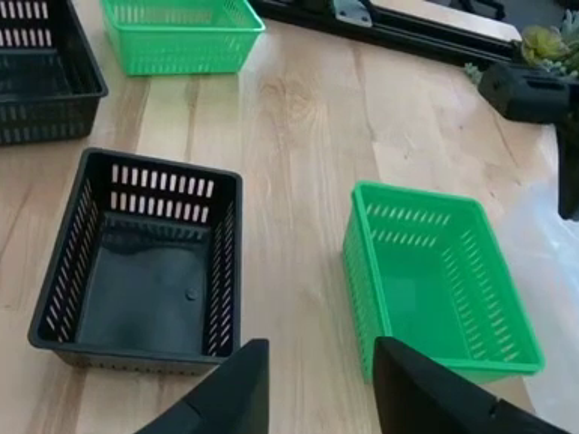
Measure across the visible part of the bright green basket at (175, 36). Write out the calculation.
Physical size ≈ 13.8 cm
Edge pixels: (109, 37), (256, 37)
Apparent size = 256 - 109 = 147 px
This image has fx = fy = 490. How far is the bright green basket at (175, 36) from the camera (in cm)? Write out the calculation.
Depth = focal length × physical size / apparent size = 490 × 13.8 / 147 = 46.0 cm
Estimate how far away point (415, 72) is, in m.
0.619
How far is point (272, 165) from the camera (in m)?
0.449
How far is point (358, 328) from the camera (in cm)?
36.3
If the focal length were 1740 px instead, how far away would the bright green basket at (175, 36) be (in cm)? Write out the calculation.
Depth = focal length × physical size / apparent size = 1740 × 13.8 / 147 = 163.3 cm
